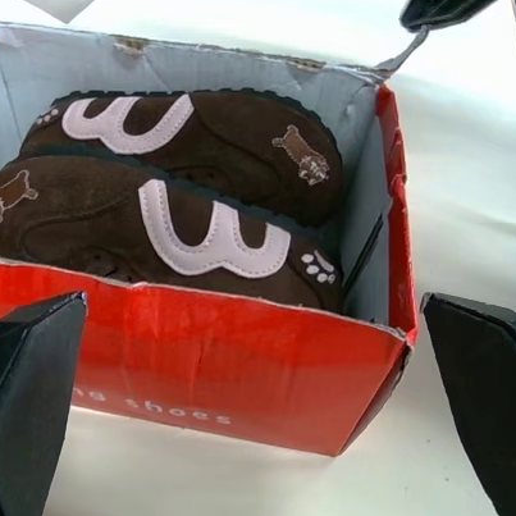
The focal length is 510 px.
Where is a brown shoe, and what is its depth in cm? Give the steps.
Position in the image: (250, 146)
Opposite edges: (55, 102), (341, 172)
Span in the image = sqrt((341 - 55)^2 + (172 - 102)^2) = 294 px
Physical span: about 14.1 cm
Distance from the camera = focal length * physical span / span in the image = 510 * 14.1 / 294 = 24.5 cm
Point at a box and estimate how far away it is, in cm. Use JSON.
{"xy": [247, 368], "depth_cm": 16.3}
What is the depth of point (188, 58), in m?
0.231
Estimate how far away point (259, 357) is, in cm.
15.8
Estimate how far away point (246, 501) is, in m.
0.182
